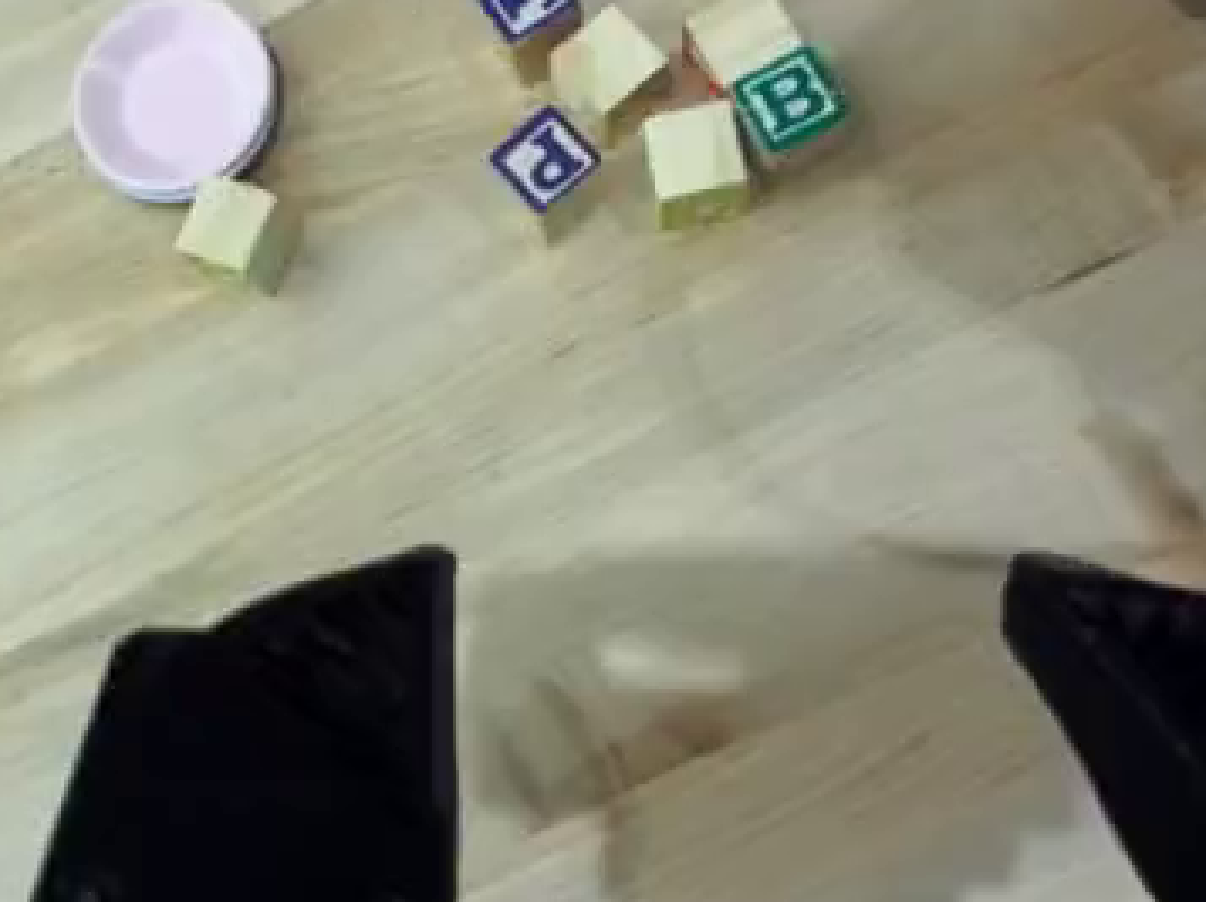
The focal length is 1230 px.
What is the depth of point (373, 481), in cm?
44.5
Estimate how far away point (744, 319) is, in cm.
42.9
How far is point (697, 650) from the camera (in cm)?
41.3
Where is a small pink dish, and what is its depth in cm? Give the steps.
Location: (177, 86)
Opposite edges: (83, 142), (263, 42)
Size in the image = √((263 − 83)² + (142 − 42)²) = 206 px
True size ≈ 8.0 cm
Distance from the camera = focal length × true size ÷ size in the image = 1230 × 8.0 ÷ 206 = 47.8 cm
